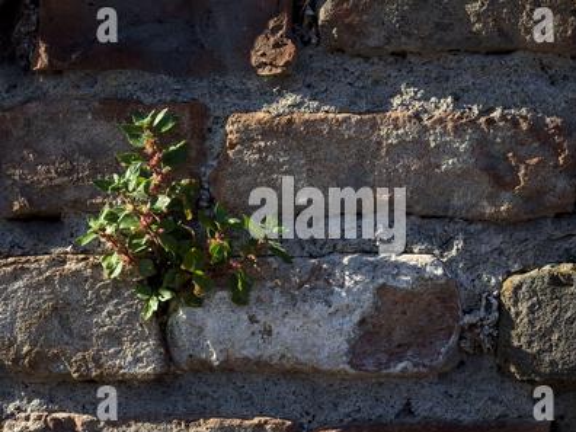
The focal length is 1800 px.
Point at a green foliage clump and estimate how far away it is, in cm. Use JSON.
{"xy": [172, 227], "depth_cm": 109.6}
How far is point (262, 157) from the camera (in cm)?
110.6
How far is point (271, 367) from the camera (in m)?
1.098
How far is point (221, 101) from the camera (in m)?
1.120
